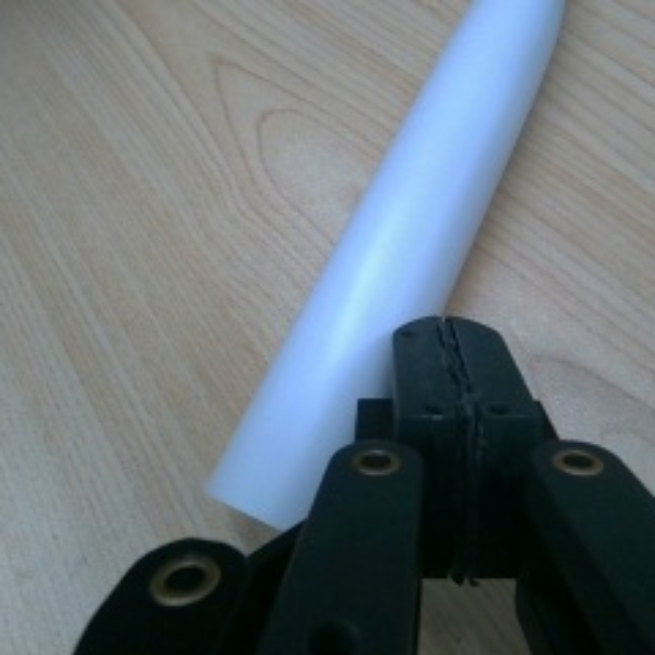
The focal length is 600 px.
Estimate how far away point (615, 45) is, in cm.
15.4
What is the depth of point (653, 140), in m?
0.14
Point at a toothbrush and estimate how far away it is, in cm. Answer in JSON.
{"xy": [402, 257], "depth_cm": 11.9}
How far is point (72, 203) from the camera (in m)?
0.16
